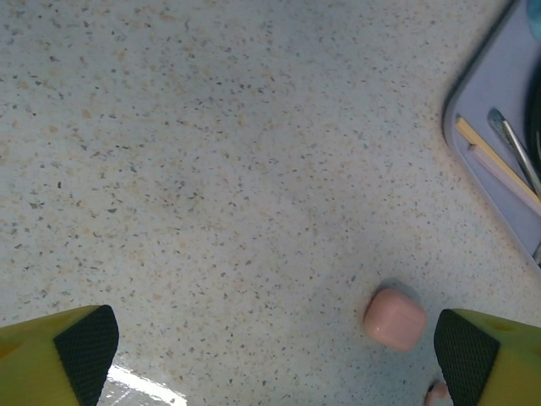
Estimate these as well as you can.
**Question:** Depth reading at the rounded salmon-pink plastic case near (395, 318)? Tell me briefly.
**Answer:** Somewhere near 0.267 m.

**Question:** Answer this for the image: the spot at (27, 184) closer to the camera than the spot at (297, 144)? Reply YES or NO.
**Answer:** YES

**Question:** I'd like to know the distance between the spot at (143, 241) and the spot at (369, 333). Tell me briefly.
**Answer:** Roughly 0.195 m in a straight line.

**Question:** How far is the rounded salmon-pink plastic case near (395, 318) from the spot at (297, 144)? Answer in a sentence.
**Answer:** The distance is about 0.163 m.

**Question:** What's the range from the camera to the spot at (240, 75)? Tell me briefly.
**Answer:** Somewhere near 0.203 m.

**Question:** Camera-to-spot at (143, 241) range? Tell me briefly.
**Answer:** Somewhere near 0.193 m.

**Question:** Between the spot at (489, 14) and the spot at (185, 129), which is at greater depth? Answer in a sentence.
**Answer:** The spot at (489, 14), it's more distant.

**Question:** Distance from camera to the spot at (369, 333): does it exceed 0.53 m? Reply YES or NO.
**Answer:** NO

